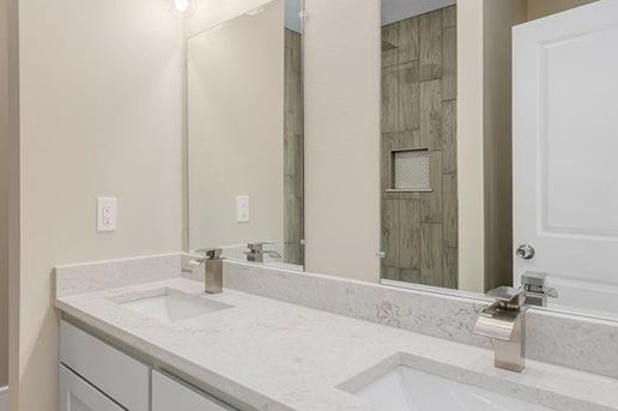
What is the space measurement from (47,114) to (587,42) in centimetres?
147

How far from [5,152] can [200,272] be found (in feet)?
4.32

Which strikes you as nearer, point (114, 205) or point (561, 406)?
point (561, 406)

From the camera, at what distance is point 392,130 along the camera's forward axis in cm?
130

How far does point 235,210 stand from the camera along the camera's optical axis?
1.69 m

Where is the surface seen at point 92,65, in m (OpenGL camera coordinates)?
(-0.79, 0.51, -1.49)

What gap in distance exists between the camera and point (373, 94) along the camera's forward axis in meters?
1.34

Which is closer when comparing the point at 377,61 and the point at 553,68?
the point at 553,68

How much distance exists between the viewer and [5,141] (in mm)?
2072

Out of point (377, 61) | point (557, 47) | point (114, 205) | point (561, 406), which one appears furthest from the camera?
point (114, 205)

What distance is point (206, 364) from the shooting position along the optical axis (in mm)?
907

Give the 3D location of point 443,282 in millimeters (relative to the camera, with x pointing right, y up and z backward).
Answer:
(322, -191, -1216)

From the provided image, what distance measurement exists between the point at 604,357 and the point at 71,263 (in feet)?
4.80

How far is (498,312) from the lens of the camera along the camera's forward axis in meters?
0.99

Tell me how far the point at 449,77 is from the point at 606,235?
487 mm

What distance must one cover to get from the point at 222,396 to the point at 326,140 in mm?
825

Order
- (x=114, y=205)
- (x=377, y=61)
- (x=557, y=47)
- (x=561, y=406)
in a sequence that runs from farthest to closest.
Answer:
1. (x=114, y=205)
2. (x=377, y=61)
3. (x=557, y=47)
4. (x=561, y=406)

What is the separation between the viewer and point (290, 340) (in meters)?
1.10

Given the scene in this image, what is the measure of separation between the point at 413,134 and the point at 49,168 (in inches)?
45.3

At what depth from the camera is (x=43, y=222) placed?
4.45ft

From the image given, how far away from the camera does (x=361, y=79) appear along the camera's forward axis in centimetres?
136

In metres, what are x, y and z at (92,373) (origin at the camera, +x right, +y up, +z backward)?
(-0.65, -0.50, -1.24)
